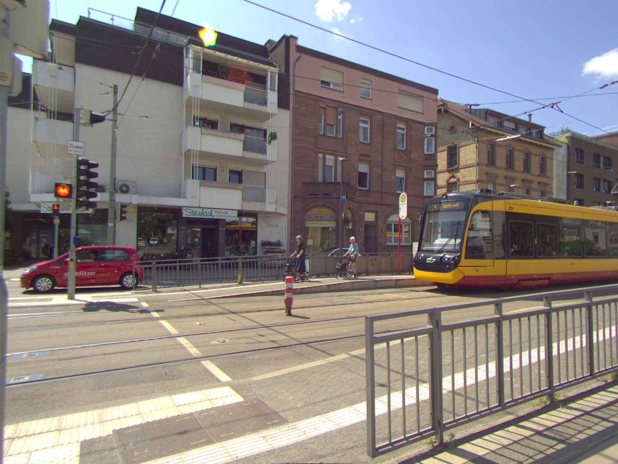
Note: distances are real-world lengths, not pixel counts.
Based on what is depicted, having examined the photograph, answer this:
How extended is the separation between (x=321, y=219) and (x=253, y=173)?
5.51 m

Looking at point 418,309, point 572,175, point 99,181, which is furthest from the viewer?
point 572,175

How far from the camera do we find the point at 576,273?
15.6 metres

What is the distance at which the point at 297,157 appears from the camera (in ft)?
84.9

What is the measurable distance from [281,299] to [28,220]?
2500 cm

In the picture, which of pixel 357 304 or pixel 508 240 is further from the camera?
pixel 508 240

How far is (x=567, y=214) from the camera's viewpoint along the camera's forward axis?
1534 centimetres

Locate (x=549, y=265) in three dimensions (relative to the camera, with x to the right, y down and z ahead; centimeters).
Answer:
(927, 124, 1449)

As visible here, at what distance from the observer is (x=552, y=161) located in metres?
42.9

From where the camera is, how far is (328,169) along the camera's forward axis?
29347 mm

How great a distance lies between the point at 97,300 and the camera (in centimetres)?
949

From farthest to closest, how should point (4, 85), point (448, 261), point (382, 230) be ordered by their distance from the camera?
point (382, 230)
point (448, 261)
point (4, 85)

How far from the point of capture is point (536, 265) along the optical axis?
1404 centimetres

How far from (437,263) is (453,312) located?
4112mm

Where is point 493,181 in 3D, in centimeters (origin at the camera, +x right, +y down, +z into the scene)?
(1820, -482, 3707)

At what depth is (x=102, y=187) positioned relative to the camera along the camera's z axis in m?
19.4

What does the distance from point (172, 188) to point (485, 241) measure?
654 inches

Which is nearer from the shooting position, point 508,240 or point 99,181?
point 508,240

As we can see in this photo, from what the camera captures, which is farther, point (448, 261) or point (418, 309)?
point (448, 261)

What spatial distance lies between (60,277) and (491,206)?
14271 mm

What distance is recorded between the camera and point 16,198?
26.2 m

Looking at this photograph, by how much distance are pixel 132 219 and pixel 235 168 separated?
22.1 feet

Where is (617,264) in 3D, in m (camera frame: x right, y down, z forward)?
(14.51, 1.46, 17.57)
